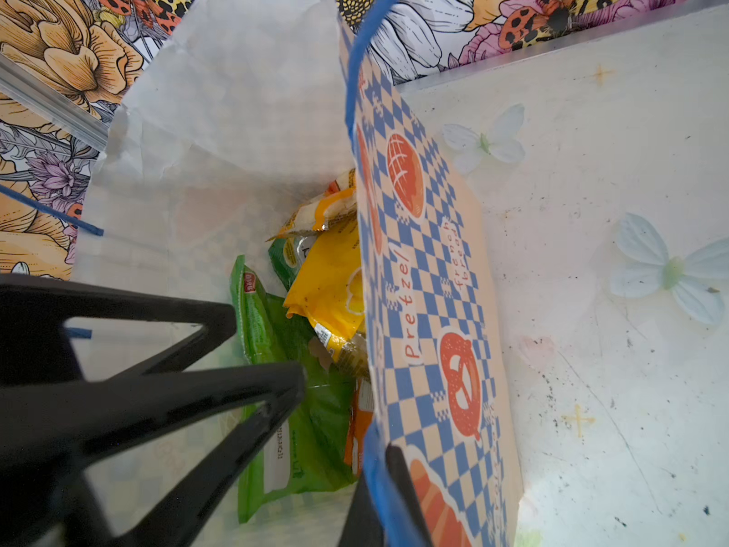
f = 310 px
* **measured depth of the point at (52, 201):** 26 in
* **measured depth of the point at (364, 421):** 10 in
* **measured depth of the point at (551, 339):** 12 in
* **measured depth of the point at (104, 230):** 9 in
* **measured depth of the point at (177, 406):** 3 in
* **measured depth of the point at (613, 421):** 10 in
